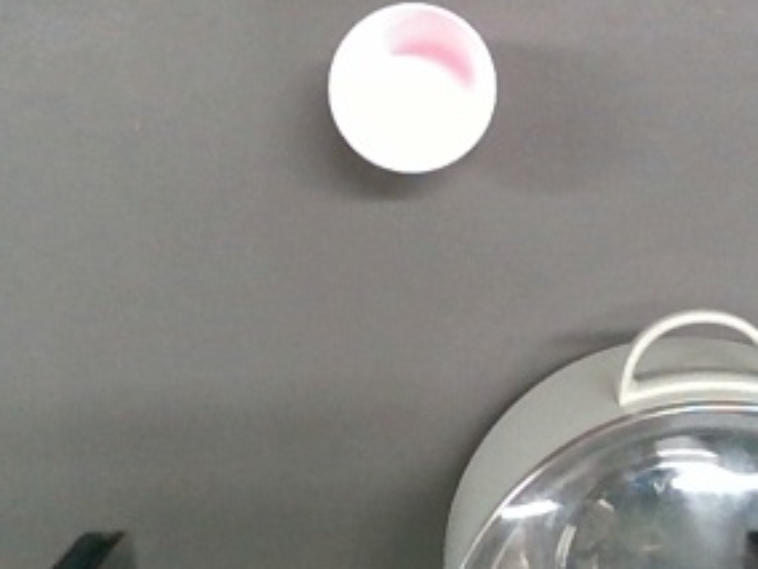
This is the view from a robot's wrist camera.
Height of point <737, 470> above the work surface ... 1.8 in
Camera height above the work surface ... 21.9 in
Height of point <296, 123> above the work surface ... 0.0 in
